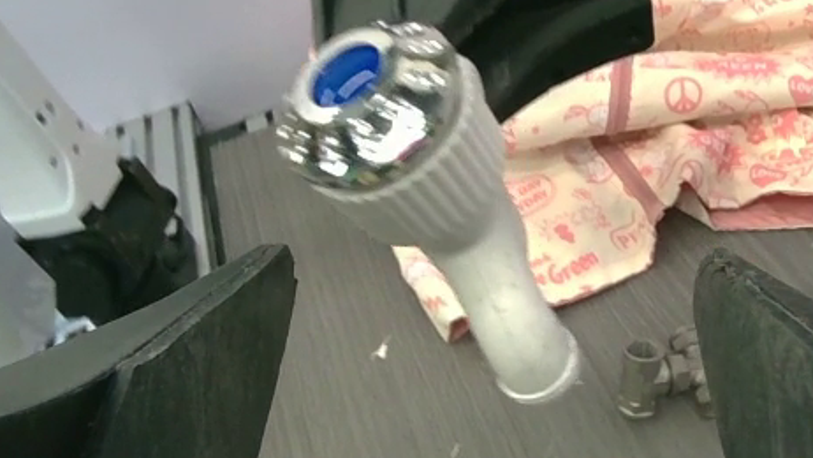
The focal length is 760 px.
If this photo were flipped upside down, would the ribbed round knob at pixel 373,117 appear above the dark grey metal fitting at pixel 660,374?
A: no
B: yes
A
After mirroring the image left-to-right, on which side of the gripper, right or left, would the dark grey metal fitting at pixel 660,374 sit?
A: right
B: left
B
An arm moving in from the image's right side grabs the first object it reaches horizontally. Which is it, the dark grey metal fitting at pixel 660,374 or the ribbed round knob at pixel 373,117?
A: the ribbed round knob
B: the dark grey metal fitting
B
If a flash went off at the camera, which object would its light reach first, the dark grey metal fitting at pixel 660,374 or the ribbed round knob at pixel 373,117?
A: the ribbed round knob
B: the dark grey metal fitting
A
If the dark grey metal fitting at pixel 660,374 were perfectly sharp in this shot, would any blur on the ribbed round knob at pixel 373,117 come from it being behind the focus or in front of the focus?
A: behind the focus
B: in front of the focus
B
